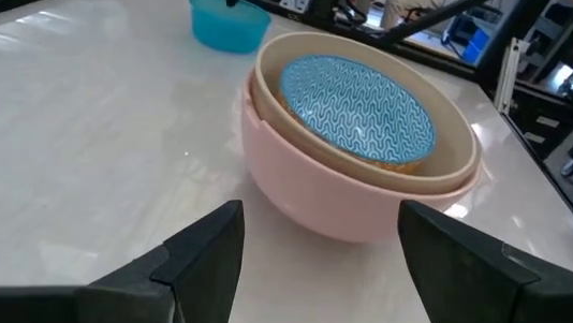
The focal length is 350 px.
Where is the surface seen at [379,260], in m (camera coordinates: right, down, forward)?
(0.074, 0.079, 0.277)

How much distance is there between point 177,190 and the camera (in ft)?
0.89

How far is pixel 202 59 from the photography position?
1.527 feet

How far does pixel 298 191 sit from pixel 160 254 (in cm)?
14.9

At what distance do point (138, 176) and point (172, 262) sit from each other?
225 mm

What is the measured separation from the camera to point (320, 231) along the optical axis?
23.4 cm

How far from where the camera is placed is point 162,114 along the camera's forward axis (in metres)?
0.34

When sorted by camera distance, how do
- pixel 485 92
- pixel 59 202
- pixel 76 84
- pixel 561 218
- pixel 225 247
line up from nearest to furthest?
1. pixel 225 247
2. pixel 59 202
3. pixel 76 84
4. pixel 561 218
5. pixel 485 92

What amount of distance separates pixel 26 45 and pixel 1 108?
0.404 feet

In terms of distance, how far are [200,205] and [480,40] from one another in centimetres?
369.4

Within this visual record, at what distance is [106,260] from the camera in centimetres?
20.9

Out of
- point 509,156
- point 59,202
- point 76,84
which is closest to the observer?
point 59,202

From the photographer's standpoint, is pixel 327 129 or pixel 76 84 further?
pixel 76 84

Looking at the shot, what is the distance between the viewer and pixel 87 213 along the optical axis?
0.759 feet

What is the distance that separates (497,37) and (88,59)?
0.70m

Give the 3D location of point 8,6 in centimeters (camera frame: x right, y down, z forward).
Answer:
(-33.1, -18.4, 41.0)

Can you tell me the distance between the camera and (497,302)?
0.06m

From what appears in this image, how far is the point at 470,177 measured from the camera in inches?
8.82

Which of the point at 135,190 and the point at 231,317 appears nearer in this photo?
the point at 231,317

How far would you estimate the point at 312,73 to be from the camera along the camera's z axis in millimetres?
271

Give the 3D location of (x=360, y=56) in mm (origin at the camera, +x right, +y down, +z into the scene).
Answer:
(65, -93, 306)

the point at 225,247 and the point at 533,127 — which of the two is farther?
the point at 533,127

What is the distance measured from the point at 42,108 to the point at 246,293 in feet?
0.78
